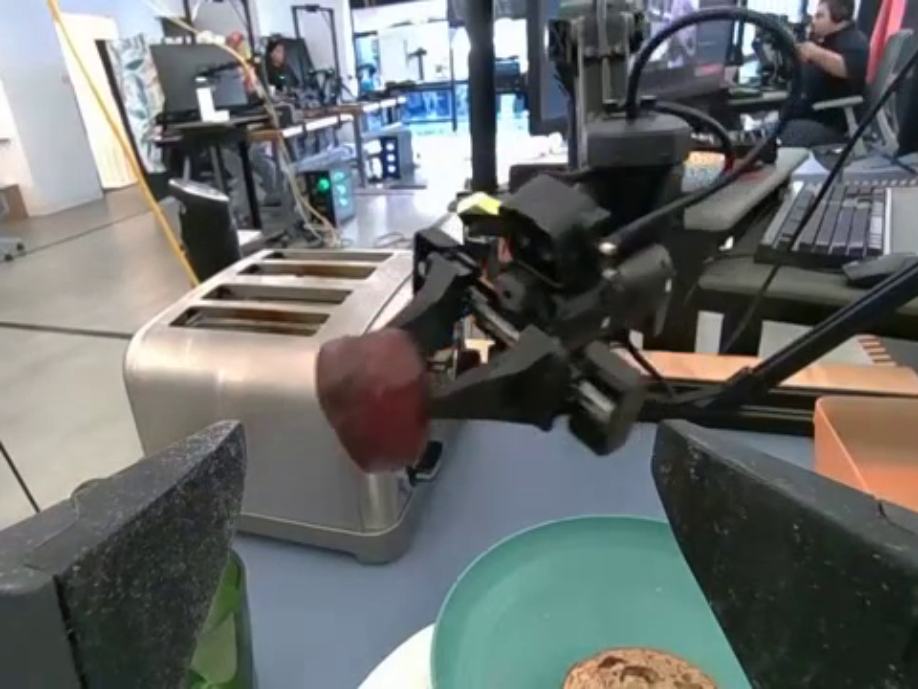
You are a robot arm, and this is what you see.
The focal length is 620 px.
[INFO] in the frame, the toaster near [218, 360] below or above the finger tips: above
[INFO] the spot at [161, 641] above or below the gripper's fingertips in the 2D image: below
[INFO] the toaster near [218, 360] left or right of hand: left
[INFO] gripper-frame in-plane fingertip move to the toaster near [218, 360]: 0.153 m left / 0.117 m down
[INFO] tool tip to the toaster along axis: 0.355 m
